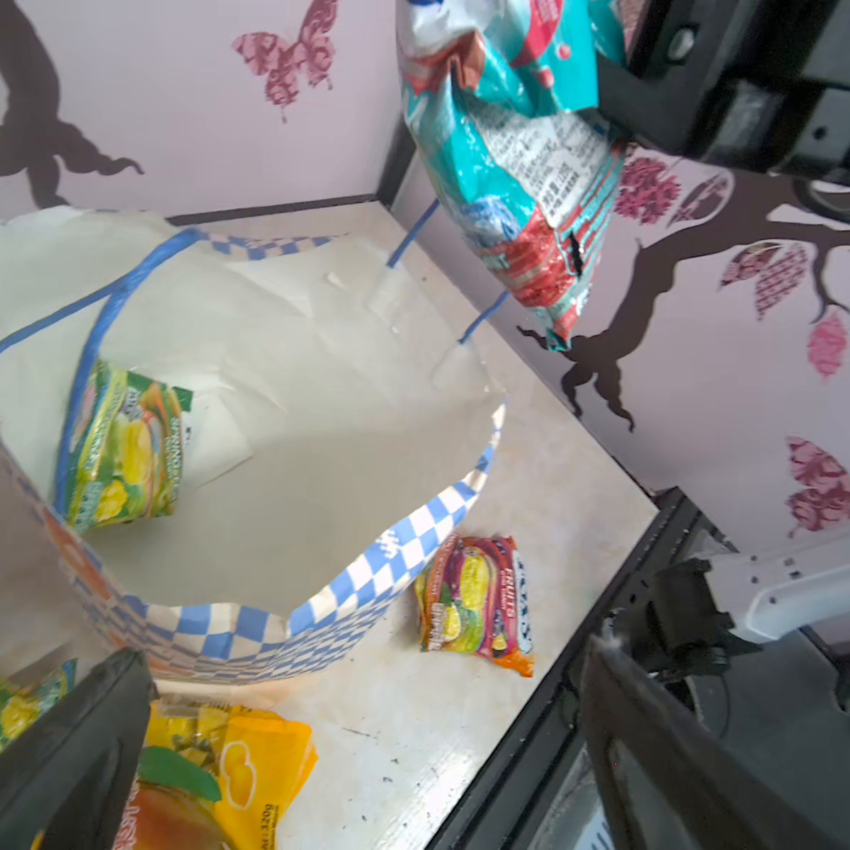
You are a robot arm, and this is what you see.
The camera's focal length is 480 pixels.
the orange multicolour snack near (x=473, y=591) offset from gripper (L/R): 11.5 cm to the right.
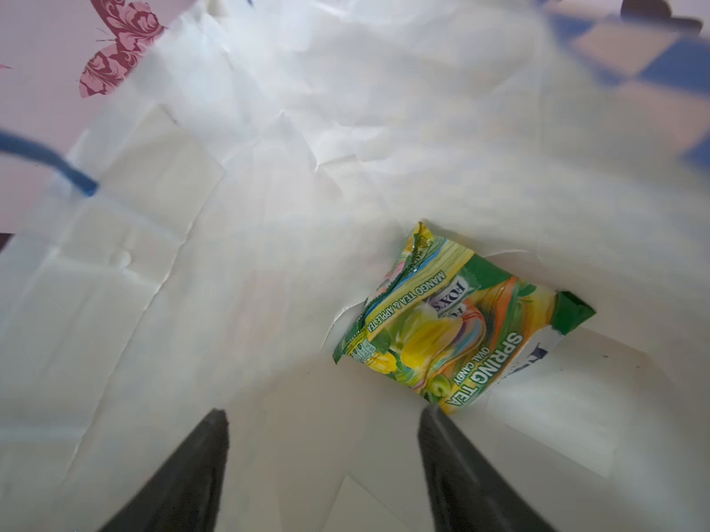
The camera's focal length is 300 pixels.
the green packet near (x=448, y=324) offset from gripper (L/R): 8.4 cm to the right.
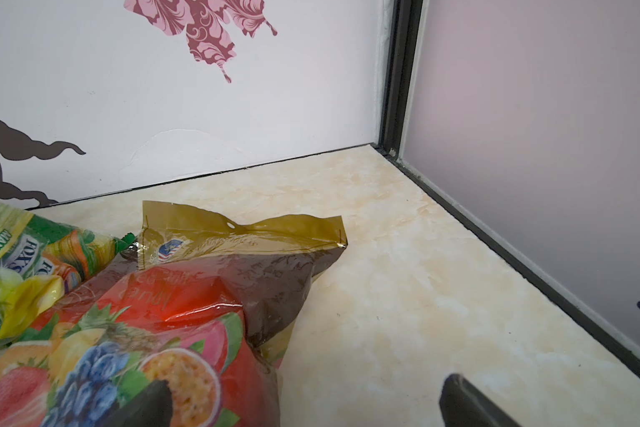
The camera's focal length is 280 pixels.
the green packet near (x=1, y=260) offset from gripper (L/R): 20.6 cm to the left.
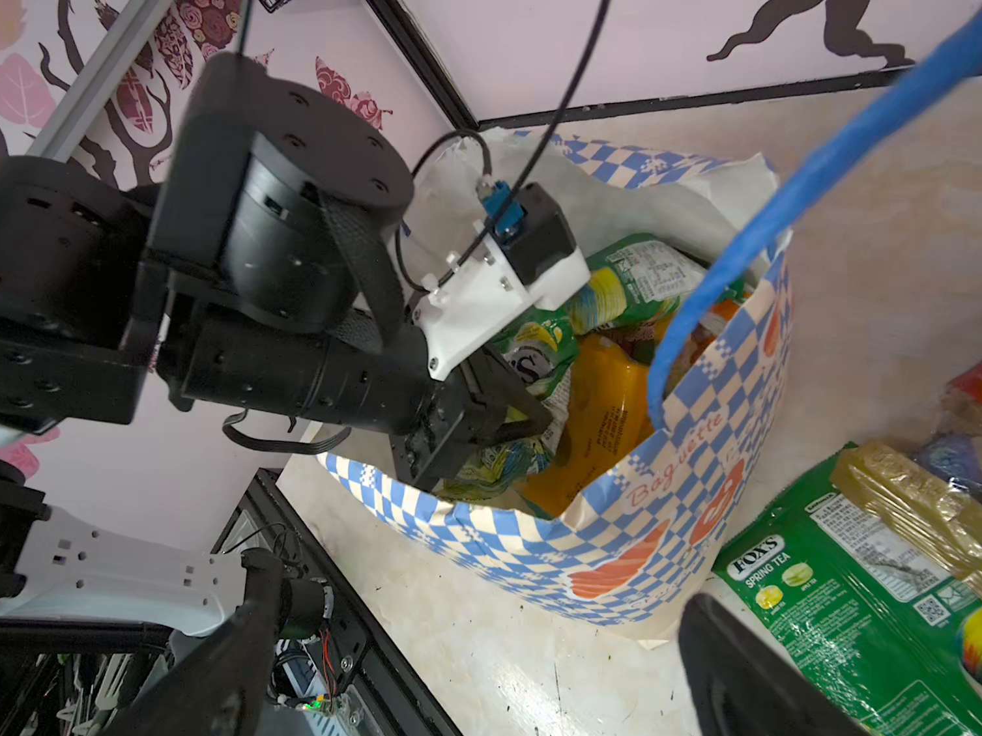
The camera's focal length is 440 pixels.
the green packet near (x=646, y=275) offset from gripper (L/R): 12.3 cm to the right.
